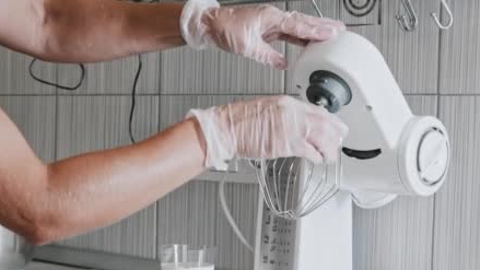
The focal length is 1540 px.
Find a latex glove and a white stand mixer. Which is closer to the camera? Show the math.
Latex glove: pixel (269, 131), depth ≈ 168.6 cm
White stand mixer: pixel (328, 229), depth ≈ 198.8 cm
Compare the depths: 168.6 < 198.8
Closer to the camera: latex glove
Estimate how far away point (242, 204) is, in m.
2.204
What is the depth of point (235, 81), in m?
2.208
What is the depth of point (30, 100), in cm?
254.8
